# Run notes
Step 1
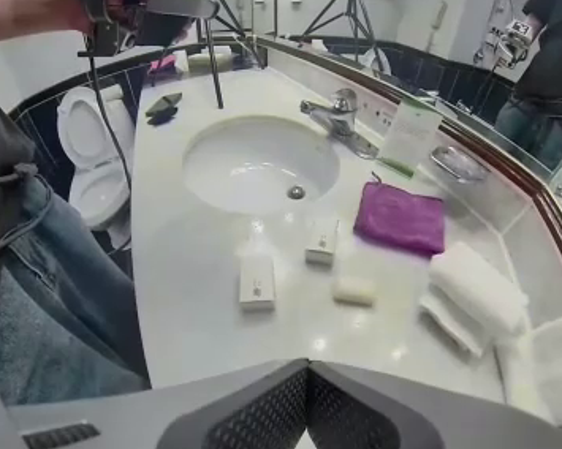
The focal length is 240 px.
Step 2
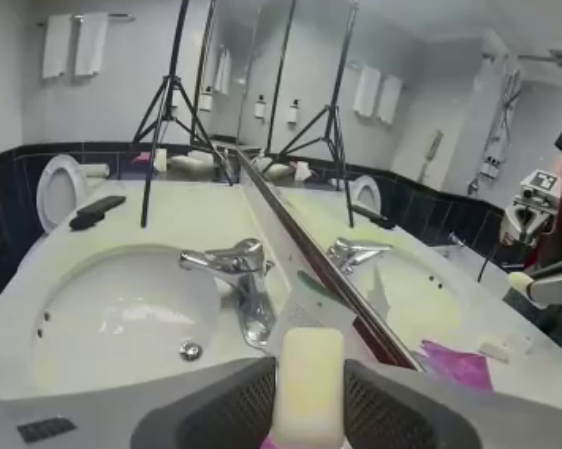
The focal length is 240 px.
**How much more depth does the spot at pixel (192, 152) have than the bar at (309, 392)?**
130.1 centimeters

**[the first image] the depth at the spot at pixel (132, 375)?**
37.2 centimeters

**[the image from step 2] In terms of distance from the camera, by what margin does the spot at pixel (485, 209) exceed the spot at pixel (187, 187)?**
79.0 centimeters

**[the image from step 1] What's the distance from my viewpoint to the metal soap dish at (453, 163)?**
37.0 centimeters

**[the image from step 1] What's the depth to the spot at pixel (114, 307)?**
37.5 centimeters

